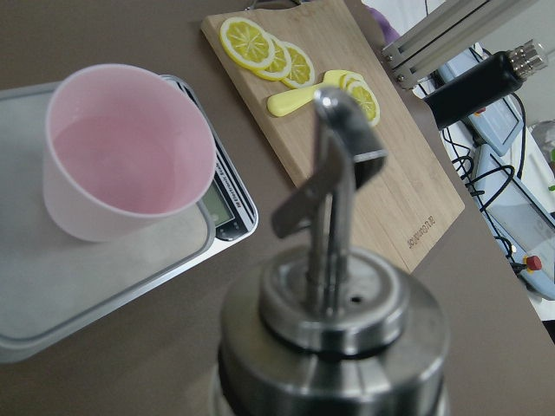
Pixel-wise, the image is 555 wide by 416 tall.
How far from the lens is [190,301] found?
0.985 ft

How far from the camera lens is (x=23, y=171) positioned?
22.6 centimetres

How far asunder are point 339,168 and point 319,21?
0.419 metres

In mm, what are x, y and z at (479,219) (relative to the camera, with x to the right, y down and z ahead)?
(296, 19, 589)

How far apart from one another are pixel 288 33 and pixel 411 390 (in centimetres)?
40.3

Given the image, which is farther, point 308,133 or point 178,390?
point 308,133

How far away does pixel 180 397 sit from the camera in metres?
0.274

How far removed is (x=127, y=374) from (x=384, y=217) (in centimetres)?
29.3

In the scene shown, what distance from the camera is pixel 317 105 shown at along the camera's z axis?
134mm

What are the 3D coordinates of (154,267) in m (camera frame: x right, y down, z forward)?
(-0.079, 0.038, 0.255)

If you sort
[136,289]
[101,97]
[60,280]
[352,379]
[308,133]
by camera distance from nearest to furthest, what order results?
[352,379], [101,97], [60,280], [136,289], [308,133]

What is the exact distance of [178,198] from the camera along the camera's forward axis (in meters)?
0.209

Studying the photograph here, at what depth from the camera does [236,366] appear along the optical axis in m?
0.135

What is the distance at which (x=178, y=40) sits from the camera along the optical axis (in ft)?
1.227

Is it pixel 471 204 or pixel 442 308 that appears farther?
pixel 471 204

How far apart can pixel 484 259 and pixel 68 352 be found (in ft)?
1.709

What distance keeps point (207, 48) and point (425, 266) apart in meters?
0.344

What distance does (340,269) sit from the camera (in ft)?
0.470

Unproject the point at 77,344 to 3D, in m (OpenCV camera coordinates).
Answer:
(-0.125, 0.086, 0.250)

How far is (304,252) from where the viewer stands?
16.0 centimetres

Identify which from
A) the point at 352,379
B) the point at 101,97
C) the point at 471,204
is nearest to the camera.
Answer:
the point at 352,379

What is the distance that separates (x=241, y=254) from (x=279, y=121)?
13.8cm

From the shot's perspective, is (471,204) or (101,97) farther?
(471,204)
